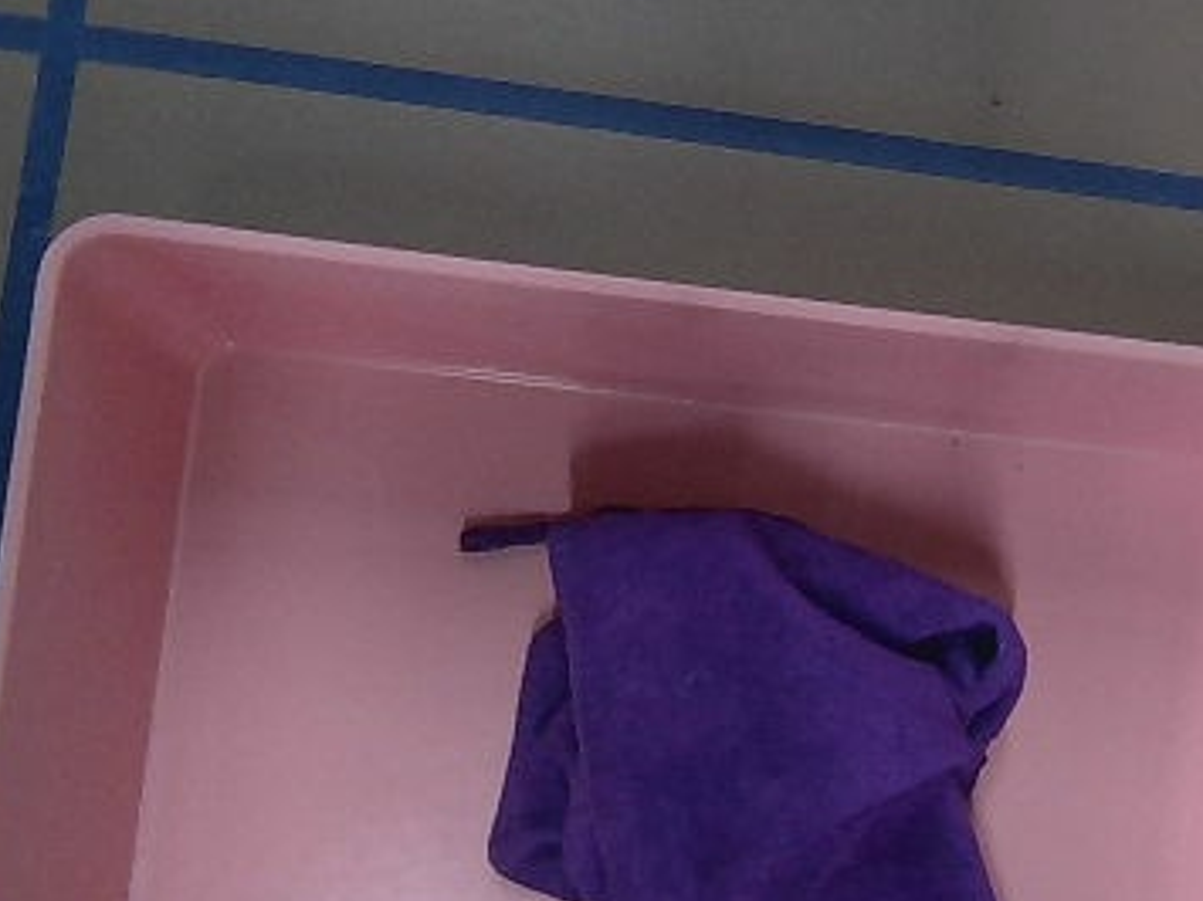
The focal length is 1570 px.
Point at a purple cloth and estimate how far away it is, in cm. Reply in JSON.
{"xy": [777, 892], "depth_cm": 38.1}
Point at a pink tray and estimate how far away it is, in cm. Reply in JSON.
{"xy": [154, 689], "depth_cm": 41.3}
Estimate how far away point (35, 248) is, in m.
0.425
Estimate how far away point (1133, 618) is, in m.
0.444
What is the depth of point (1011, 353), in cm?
35.4
